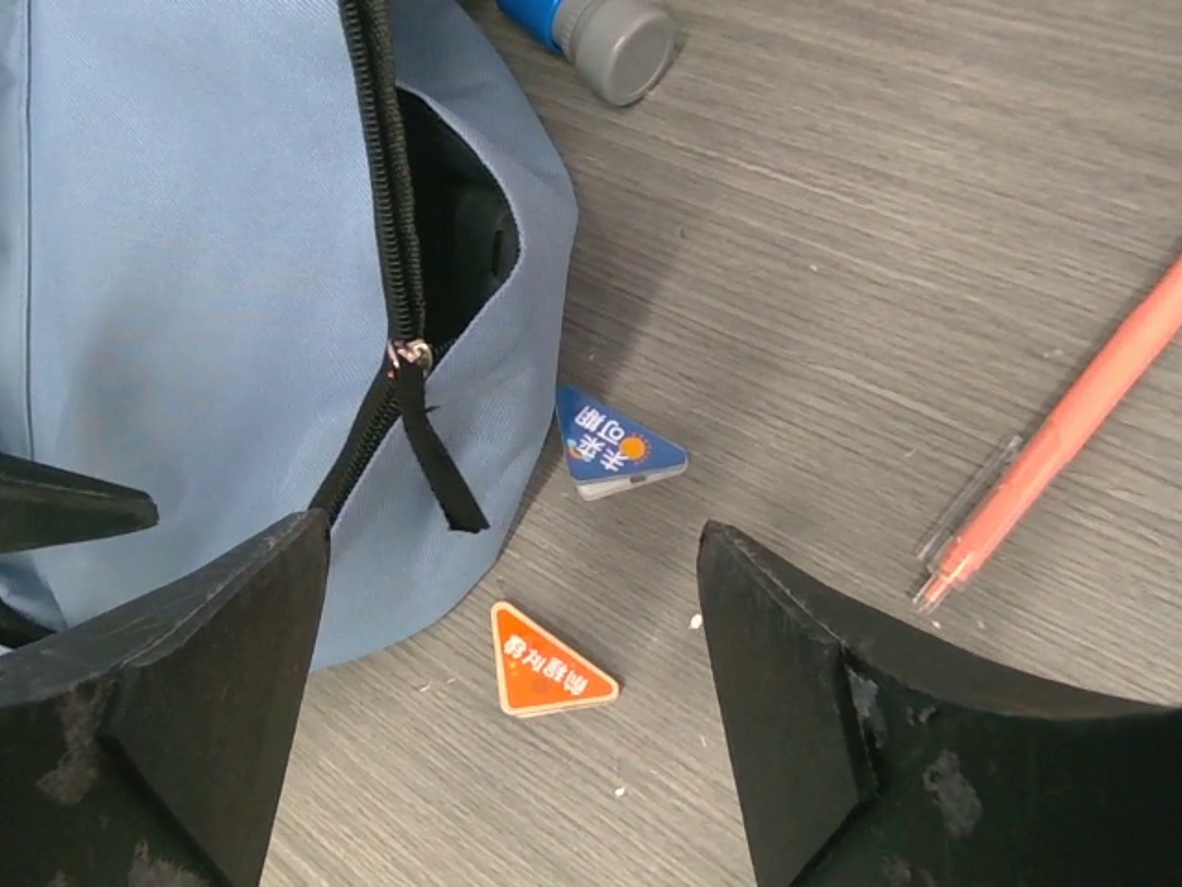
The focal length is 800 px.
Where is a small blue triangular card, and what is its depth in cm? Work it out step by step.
Position in the image: (619, 453)
Edges: (584, 498), (627, 419)
Span in the image = sqrt((627 - 584)**2 + (498 - 419)**2) = 90 px
Physical span ~ 3.1 cm
Distance from the camera = focal length * physical span / span in the image = 800 * 3.1 / 90 = 27.6 cm
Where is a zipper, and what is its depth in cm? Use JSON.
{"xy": [396, 396], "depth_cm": 19.1}
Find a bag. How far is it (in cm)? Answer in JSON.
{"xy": [135, 226], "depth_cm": 24.6}
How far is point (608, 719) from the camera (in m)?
0.267
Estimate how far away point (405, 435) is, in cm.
19.8
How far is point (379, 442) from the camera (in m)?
0.197
